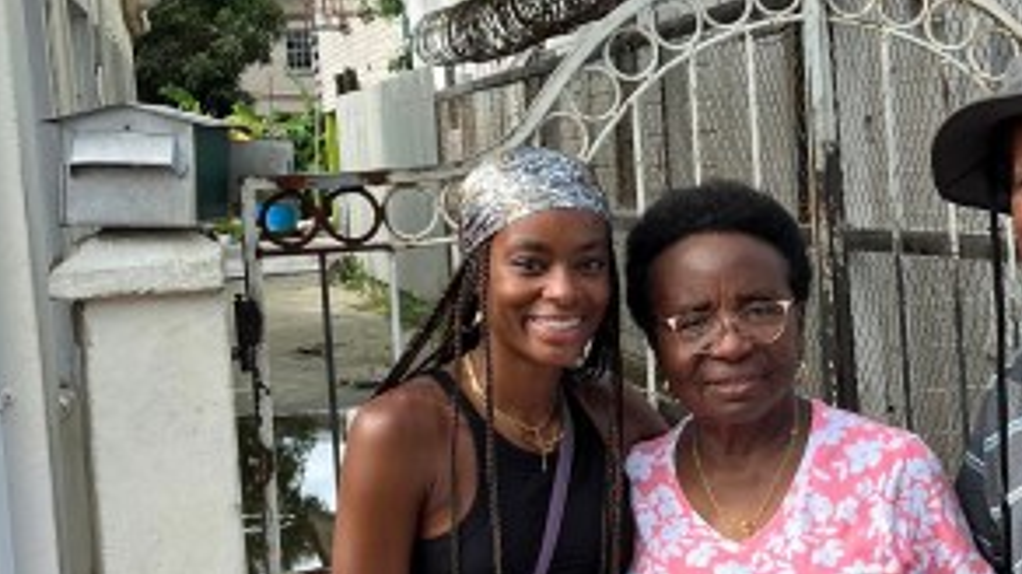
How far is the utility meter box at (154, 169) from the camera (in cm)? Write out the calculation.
Edges: (58, 169), (231, 169)
Physical size ≈ 30.4 cm
Size in the image = 231 - 58 = 173 px
Focal length ≈ 2060 px
Depth = focal length * physical size / size in the image = 2060 * 30.4 / 173 = 362.0 cm
